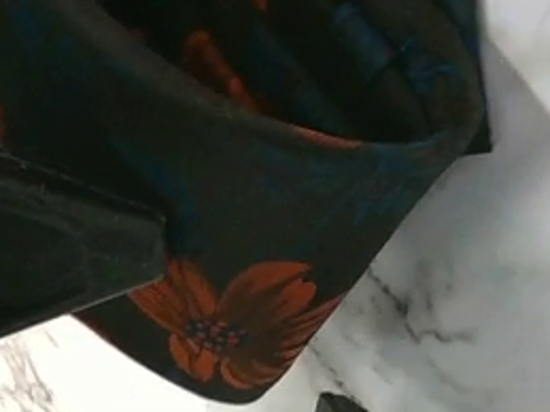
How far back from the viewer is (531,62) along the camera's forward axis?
13.5 cm

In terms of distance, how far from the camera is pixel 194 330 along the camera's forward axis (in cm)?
13.2

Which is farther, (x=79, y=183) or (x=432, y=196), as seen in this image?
(x=432, y=196)

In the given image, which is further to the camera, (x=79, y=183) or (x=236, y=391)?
(x=236, y=391)

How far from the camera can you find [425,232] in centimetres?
15.2

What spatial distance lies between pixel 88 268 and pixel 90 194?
10mm

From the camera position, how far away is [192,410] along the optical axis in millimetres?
203

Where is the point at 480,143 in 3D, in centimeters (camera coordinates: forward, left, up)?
(14.2, -3.2, 1.0)

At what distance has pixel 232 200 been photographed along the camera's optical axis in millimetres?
111

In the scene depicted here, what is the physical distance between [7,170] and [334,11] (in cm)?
6.6

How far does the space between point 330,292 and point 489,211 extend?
0.03 m

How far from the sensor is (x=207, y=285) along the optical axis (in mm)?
124

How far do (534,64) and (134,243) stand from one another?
0.221ft

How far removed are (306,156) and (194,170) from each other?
14mm

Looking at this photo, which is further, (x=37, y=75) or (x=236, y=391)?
(x=236, y=391)

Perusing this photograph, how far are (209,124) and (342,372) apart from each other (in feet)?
0.27

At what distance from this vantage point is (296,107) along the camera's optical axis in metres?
0.14

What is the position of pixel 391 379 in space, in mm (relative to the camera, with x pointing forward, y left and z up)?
(163, -22, -34)

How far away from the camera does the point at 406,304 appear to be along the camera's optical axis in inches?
6.21

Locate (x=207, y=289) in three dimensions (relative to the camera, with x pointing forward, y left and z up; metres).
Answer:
(0.125, 0.010, -0.013)

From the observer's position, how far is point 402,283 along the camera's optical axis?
0.16 m
